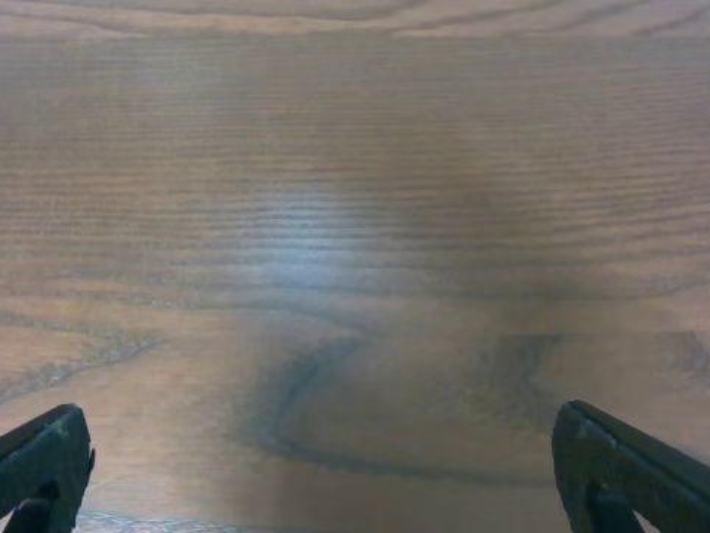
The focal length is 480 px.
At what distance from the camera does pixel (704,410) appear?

I'd estimate 0.19 metres.

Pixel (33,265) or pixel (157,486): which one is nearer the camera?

Pixel (157,486) is nearer.

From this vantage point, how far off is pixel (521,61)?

The camera is 0.27 metres from pixel (521,61).

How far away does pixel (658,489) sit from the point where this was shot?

That's 0.07 metres.

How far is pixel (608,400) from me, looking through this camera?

0.19 metres.

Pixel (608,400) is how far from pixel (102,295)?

Around 0.20 metres.

